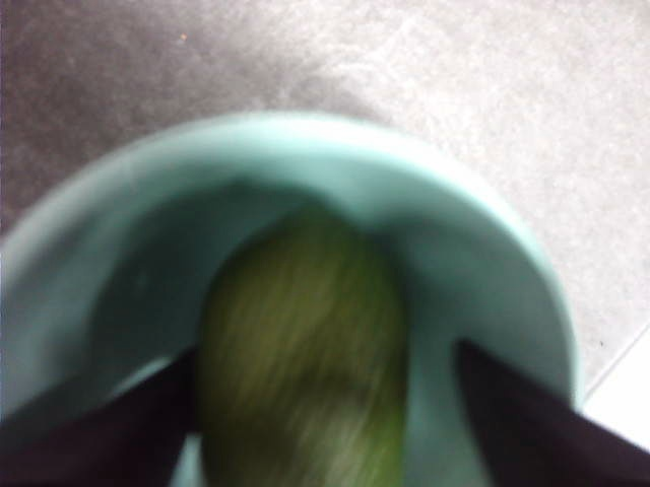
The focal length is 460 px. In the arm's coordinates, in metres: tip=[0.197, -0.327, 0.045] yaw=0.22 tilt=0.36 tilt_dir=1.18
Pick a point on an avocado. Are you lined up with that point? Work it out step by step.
Avocado: at (306, 355)
Where the gripper would land: (336, 354)
Offset right in the image ~ -0.013 m
Offset up in the image ~ 0.010 m
Image right, in the arm's axes = (cos(yaw), sin(yaw)) = (cos(0.22), sin(0.22)) = (0.976, 0.218)
Image up, in the arm's axes = (-sin(yaw), cos(yaw)) = (-0.218, 0.976)
Move = offset right * image right + offset up * image up = -0.013 * (0.976, 0.218) + 0.010 * (-0.218, 0.976) = (-0.015, 0.007) m
New position = tip + move = (0.197, -0.327) + (-0.015, 0.007) = (0.182, -0.320) m
Distance to move = sqrt((-0.015)**2 + 0.007**2) = 0.017 m
Lined up (within 0.02 m)? 0.017 < 0.02, so yes
